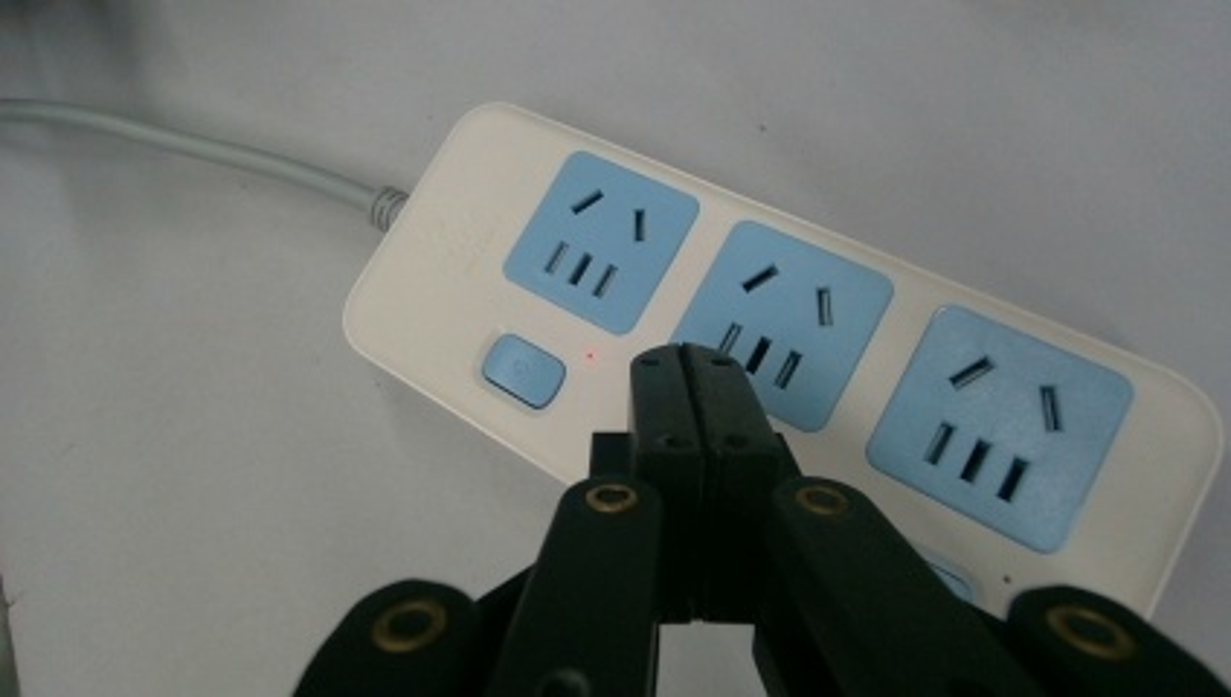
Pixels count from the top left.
1. Seen from the camera, does reaching the small blue button at 524,370 from its left put the hand between the power strip and the small blue button at 524,370? Answer in JSON.
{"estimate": "no"}
2. If the power strip slides left in the image, does the sideways gap between it and the small blue button at 524,370 get smaller? Answer in JSON.
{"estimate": "yes"}
